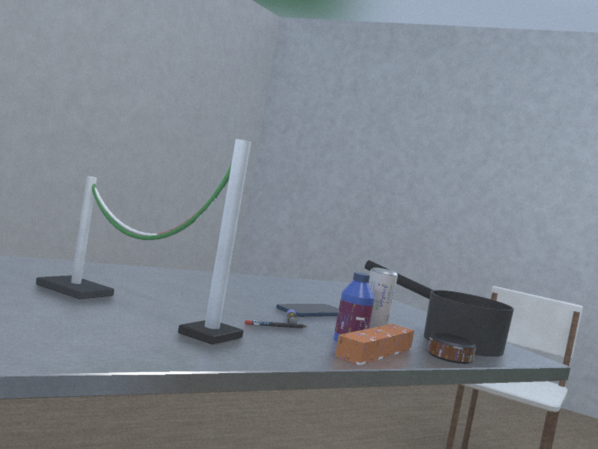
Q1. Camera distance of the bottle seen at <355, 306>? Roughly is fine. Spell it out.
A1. One thousand one hundred sixty-seven millimetres

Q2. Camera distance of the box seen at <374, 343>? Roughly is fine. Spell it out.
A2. One thousand seventy-eight millimetres

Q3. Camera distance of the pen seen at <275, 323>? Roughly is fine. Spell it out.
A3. One thousand two hundred fourteen millimetres

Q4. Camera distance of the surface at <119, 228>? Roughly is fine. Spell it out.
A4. One thousand one hundred sixty-nine millimetres

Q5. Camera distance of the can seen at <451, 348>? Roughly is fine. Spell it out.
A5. One thousand one hundred seventy-five millimetres

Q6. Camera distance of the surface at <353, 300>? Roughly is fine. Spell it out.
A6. One thousand one hundred sixty-seven millimetres

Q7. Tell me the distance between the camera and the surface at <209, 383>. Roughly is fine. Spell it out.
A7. Eight hundred eighty-six millimetres

